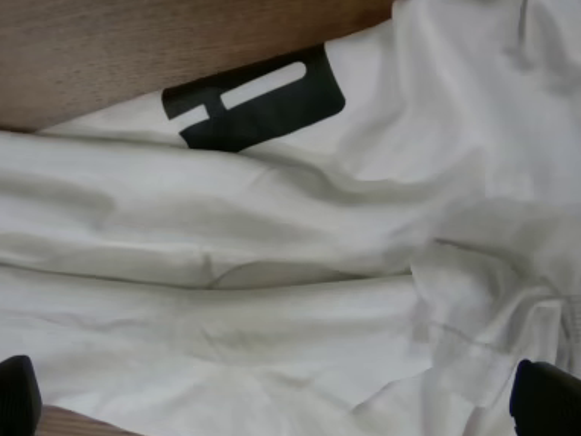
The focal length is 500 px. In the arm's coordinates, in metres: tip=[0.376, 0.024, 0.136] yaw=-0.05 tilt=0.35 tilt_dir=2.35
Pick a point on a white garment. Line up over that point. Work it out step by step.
White garment: pixel (279, 303)
Spot straight below the gripper: (363, 230)
Offset right in the image ≈ -0.037 m
Offset up in the image ≈ -0.037 m
Image right, in the arm's axes = (cos(yaw), sin(yaw)) = (cos(-0.05), sin(-0.05)) = (0.999, -0.050)
Image up, in the arm's axes = (-sin(yaw), cos(yaw)) = (0.050, 0.999)
Move = offset right · image right + offset up · image up = -0.037 · (0.999, -0.050) + (-0.037) · (0.050, 0.999) = (-0.039, -0.035) m
Target = tip + move = (0.376, 0.024) + (-0.039, -0.035) = (0.337, -0.011) m
Length of the move = √((-0.039)² + (-0.035)²) = 0.052 m
Lined up already (within 0.02 m)? 0.052 ≥ 0.02, so no
